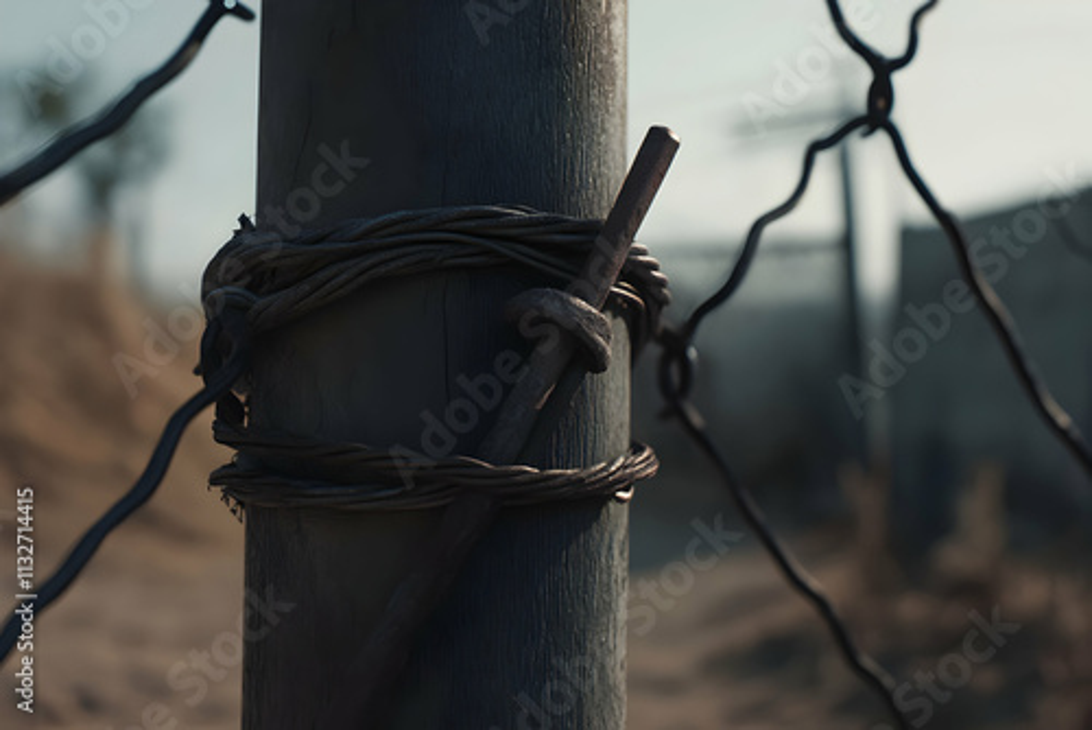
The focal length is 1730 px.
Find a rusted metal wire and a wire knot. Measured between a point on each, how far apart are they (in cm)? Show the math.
Rusted metal wire: pixel (413, 254), depth: about 43.2 cm
Wire knot: pixel (564, 322), depth: about 43.3 cm
Gap across the image: about 4.1 cm
Depth gap = 43.3 - 43.2 = 0.1 cm
Distance = sqrt(gap across the image^2 + depth gap^2) = sqrt(4.1^2 + 0.1^2) = 4.1 cm
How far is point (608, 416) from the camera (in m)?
0.457
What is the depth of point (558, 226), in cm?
44.2
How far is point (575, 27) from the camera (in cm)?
45.0
